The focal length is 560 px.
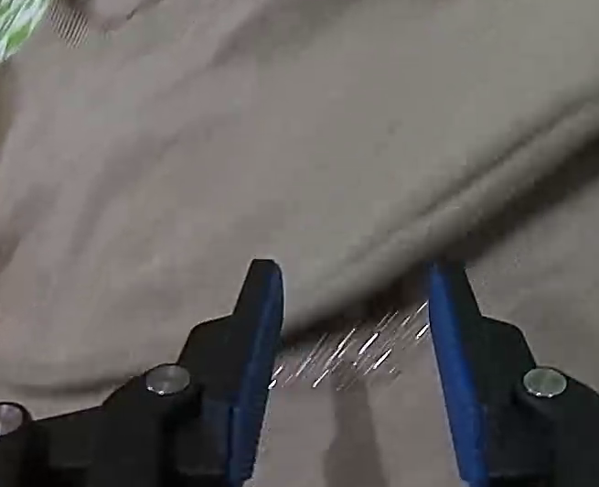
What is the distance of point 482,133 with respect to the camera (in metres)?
0.146

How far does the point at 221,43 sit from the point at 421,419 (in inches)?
6.72

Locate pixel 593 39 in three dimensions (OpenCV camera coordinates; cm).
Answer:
(7.8, -5.2, 12.8)

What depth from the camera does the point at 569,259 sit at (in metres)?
0.131

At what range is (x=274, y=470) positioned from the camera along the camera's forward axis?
16.9 cm

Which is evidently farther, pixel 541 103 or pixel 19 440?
pixel 541 103

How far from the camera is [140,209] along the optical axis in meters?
0.236

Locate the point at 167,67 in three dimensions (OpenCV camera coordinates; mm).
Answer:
(-65, -83, 257)

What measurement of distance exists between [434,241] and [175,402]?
0.303 feet

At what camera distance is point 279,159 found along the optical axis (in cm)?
19.7

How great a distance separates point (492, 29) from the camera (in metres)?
0.156

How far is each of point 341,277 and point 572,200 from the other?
69 millimetres

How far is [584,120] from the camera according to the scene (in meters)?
0.127

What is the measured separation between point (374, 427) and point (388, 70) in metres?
0.114

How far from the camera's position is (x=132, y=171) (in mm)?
244

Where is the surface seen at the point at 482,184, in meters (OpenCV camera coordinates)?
(0.048, -0.015, 0.143)

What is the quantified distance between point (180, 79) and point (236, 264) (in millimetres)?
99

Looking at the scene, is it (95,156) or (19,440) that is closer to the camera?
(19,440)

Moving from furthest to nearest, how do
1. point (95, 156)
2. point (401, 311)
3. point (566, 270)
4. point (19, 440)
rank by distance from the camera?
point (95, 156) → point (401, 311) → point (566, 270) → point (19, 440)

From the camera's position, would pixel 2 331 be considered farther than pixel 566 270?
Yes

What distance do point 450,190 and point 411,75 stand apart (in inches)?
1.82

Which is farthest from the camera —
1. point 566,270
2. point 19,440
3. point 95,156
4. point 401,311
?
point 95,156

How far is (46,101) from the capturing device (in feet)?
1.075
